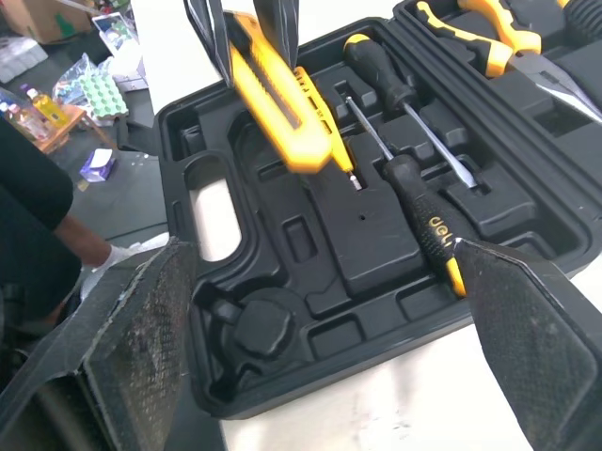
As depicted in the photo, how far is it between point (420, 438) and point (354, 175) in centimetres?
13.5

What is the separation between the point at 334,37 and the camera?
0.278 metres

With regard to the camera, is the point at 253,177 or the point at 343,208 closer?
the point at 343,208

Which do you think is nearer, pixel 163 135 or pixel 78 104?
pixel 163 135

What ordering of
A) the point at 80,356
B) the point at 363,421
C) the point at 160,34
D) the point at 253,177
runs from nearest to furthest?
the point at 80,356, the point at 363,421, the point at 253,177, the point at 160,34

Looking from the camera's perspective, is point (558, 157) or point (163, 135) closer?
point (558, 157)

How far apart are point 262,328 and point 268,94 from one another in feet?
0.386

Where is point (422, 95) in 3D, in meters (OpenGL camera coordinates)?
(0.077, 0.082, -0.233)

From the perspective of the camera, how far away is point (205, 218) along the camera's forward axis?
236 millimetres

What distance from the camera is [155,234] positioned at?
1.235 meters

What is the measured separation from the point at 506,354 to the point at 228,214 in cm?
18.5

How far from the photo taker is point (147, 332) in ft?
0.214

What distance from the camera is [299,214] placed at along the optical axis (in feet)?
0.708

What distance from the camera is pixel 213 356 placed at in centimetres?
17.3

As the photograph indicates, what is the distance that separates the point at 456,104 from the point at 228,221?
0.153 meters

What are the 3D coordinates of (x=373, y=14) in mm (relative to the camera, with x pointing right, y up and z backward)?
(65, 188, -325)

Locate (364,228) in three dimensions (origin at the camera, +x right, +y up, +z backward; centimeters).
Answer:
(3.2, -0.2, -18.9)

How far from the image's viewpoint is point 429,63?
0.765 feet

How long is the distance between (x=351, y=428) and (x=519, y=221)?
12.2 centimetres

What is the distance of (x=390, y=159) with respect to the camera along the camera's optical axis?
0.210 metres

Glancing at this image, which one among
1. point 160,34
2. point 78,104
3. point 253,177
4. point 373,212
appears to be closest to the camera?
point 373,212

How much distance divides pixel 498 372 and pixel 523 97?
7.17 inches

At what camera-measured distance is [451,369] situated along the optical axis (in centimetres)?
15.7
